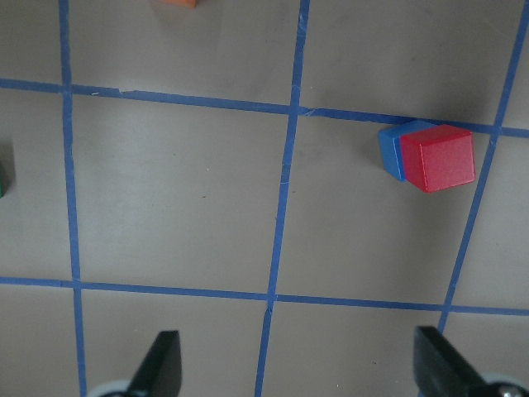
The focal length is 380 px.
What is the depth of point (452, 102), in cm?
43.0
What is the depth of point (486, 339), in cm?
53.2
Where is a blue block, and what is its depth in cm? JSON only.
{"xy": [390, 136], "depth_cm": 40.5}
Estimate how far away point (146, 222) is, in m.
0.459
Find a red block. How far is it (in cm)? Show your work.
Location: (438, 153)
Endpoints: (433, 127), (445, 187)
Apparent span = sqrt((445 - 433)**2 + (187 - 127)**2) = 61 px
Actual span ~ 6.0 cm
Distance = focal length * actual span / apparent span = 380 * 6.0 / 61 = 37.4 cm
